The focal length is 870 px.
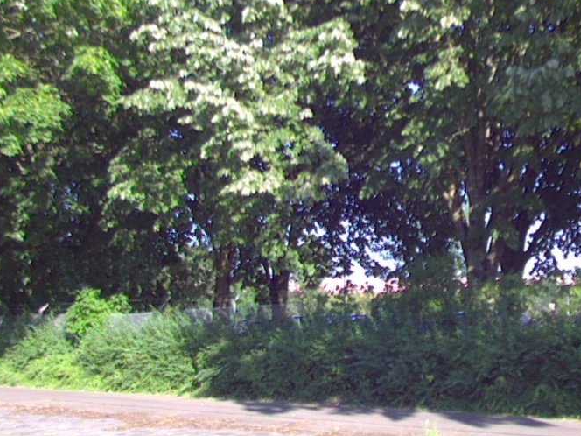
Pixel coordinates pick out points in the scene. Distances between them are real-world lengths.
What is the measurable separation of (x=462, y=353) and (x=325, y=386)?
3.19 metres

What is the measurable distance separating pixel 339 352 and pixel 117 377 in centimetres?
718

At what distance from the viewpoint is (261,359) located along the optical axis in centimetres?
1754

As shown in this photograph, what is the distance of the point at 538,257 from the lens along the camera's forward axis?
25362 mm

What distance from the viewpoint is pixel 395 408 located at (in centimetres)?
1475

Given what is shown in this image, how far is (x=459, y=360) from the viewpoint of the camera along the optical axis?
1371 cm

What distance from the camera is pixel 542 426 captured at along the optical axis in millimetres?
12237

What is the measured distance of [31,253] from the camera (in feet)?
83.0

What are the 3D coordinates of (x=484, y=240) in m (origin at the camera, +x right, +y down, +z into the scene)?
(3.99, 0.44, 17.79)

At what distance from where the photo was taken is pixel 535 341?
12831 millimetres

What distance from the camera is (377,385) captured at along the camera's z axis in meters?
15.3

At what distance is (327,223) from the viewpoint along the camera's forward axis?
34.5 metres

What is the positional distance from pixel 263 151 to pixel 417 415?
17.3 ft

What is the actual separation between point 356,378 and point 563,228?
35.1 feet

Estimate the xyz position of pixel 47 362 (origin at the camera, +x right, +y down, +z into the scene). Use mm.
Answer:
(-6595, 3839, 24046)

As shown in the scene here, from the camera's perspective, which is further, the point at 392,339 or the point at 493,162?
the point at 493,162

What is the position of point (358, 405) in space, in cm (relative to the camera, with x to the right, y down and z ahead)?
(124, 330, 1551)

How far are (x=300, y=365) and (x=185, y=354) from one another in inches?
149

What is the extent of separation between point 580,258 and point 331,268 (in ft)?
46.2

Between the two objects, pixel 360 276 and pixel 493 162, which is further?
pixel 360 276

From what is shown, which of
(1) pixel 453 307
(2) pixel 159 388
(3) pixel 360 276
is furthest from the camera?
(3) pixel 360 276

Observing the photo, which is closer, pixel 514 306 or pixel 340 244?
pixel 514 306

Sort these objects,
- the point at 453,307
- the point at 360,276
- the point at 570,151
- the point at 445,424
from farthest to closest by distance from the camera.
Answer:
the point at 360,276 → the point at 570,151 → the point at 453,307 → the point at 445,424
